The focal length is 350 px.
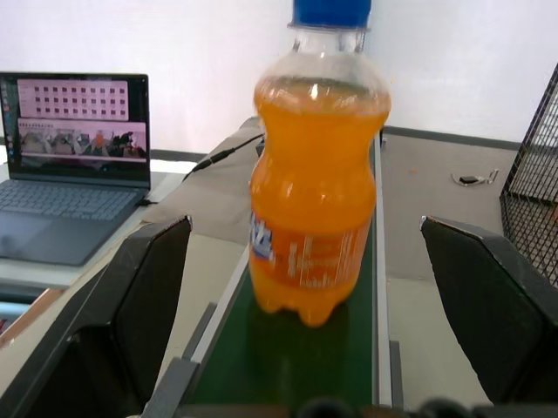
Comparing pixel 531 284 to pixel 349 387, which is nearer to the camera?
pixel 531 284

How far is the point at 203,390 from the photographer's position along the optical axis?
0.505 ft

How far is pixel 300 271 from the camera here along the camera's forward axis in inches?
6.52

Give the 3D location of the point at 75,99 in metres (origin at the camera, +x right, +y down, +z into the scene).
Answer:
(-0.401, -0.219, 0.671)

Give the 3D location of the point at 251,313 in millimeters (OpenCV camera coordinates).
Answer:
(-15, 57, 188)

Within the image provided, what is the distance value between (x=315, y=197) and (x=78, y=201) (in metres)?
0.667

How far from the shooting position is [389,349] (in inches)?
6.85

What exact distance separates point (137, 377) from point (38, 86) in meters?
0.803

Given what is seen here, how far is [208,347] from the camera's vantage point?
172 millimetres

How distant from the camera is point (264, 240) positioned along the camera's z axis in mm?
170

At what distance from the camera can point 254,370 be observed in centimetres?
16.2

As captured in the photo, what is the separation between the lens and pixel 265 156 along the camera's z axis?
17.0cm

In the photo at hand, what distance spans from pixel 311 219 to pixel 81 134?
698mm

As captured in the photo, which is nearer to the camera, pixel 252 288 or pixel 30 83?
pixel 252 288

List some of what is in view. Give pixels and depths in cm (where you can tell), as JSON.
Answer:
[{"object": "laptop", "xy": [74, 166]}, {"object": "orange soda bottle", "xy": [316, 200], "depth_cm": 15.1}]

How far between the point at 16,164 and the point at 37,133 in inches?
3.75

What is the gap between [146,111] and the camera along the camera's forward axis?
2.208 feet

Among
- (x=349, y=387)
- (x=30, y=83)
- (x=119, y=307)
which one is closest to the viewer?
(x=119, y=307)
